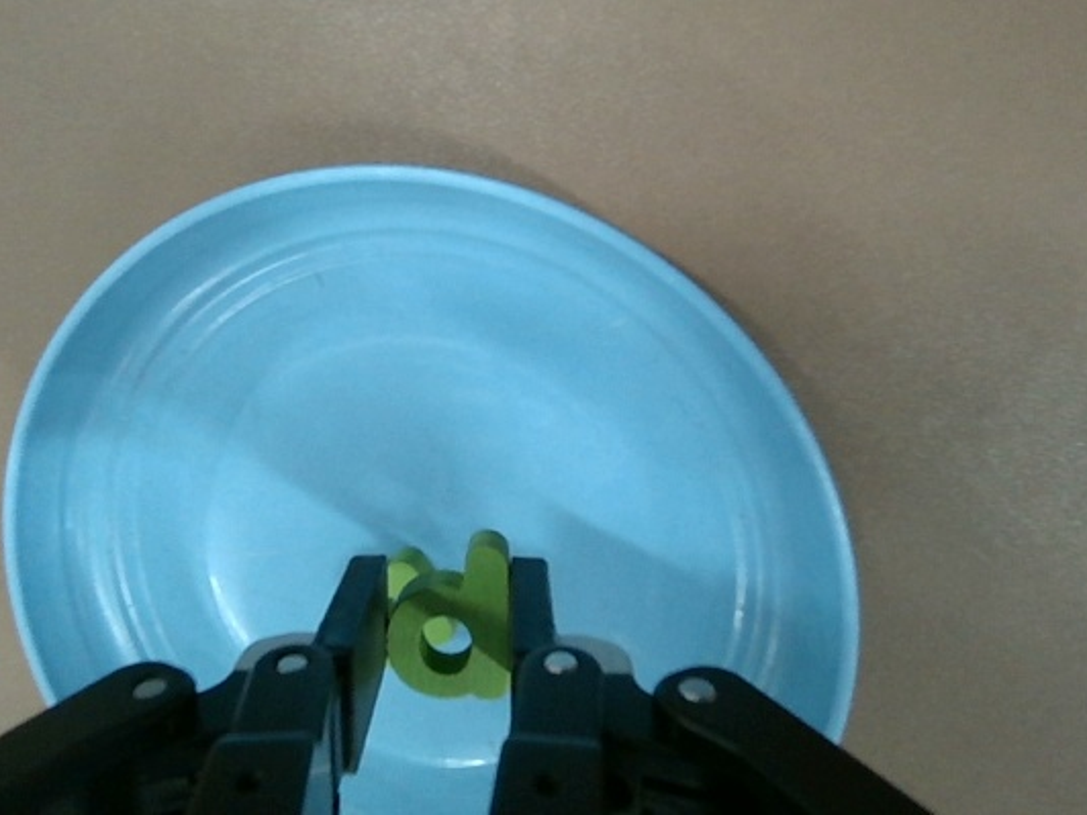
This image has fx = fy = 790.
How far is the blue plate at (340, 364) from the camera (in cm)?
17.5
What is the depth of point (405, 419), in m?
0.188
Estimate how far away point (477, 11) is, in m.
0.173
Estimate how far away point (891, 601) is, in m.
0.183
